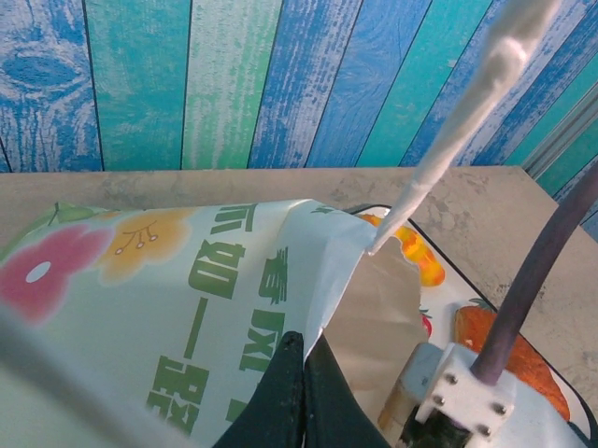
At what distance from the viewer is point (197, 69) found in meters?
0.41

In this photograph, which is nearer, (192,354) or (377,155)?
(192,354)

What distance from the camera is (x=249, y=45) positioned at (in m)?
0.41

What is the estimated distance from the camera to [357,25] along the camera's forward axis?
439mm

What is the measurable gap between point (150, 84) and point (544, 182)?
0.81 meters

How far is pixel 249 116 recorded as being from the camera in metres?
0.48

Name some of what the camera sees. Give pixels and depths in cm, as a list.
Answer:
- paper bag (188,280): 17.6 cm

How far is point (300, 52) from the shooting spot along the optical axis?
439mm

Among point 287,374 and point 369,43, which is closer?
point 287,374

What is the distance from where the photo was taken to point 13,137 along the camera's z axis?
1.297 feet

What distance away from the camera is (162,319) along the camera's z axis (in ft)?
0.57

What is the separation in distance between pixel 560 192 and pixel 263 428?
917 millimetres

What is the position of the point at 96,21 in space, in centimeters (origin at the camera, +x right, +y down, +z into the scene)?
(-19.5, -19.5, 34.4)

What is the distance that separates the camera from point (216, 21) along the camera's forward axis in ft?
1.25

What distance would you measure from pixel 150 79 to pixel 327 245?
1.214ft

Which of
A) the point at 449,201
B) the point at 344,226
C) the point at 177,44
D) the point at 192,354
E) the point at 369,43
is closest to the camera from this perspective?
the point at 344,226

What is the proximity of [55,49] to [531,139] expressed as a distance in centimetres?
81.5

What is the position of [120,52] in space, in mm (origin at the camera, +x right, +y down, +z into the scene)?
(-186, -177, 372)
